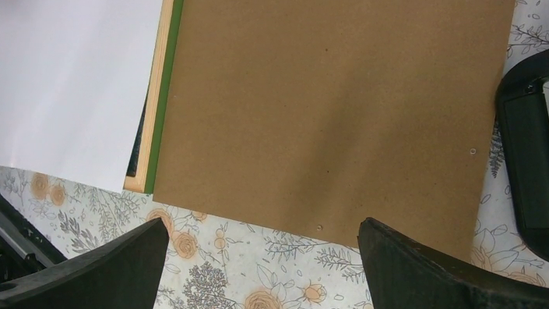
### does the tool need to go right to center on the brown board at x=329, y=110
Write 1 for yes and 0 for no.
1

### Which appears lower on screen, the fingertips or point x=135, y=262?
point x=135, y=262

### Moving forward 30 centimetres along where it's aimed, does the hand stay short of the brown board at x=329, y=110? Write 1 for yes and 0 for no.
0

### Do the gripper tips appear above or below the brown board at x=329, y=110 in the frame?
below

